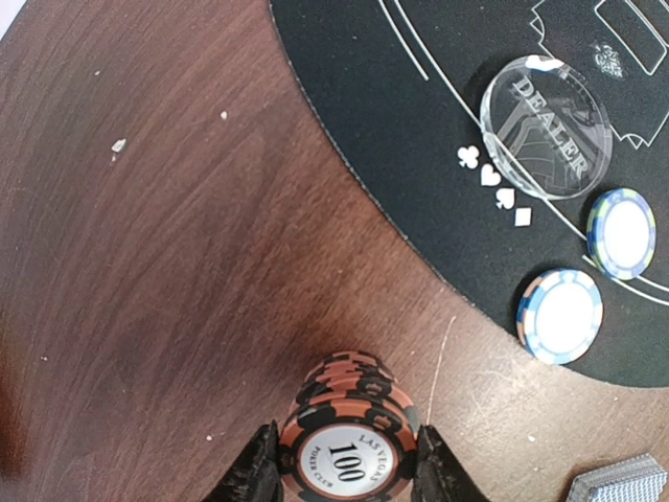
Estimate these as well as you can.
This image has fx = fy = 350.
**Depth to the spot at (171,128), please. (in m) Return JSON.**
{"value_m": 0.133}

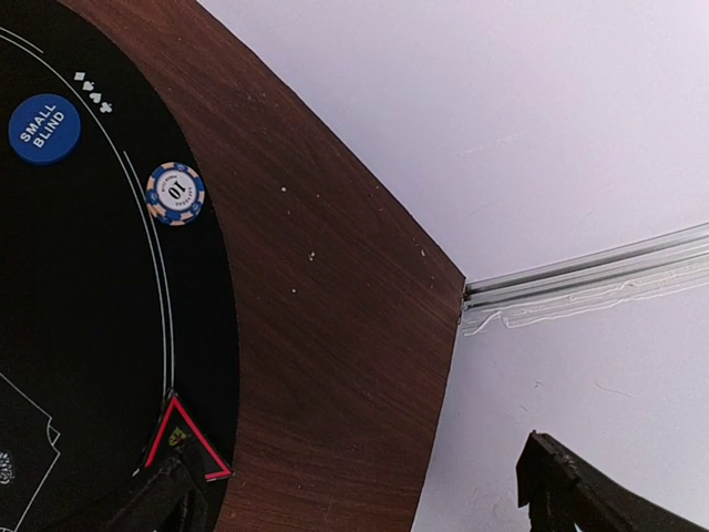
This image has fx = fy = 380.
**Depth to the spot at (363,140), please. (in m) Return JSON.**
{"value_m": 0.369}

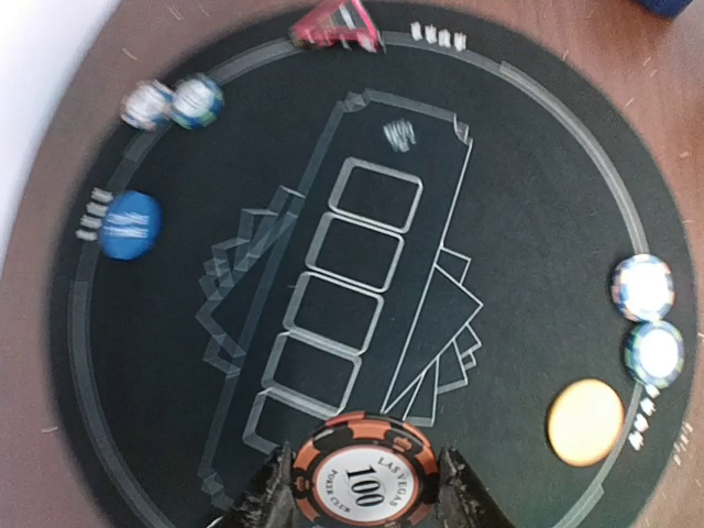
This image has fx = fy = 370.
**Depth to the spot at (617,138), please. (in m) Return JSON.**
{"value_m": 0.201}

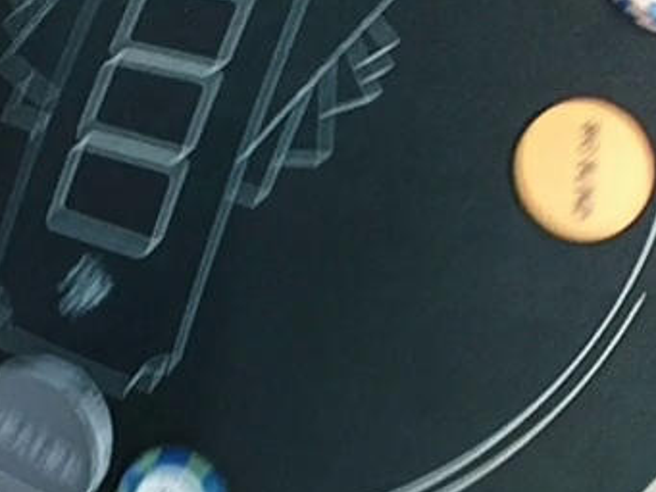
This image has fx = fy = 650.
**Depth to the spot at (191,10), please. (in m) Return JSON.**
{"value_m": 0.238}

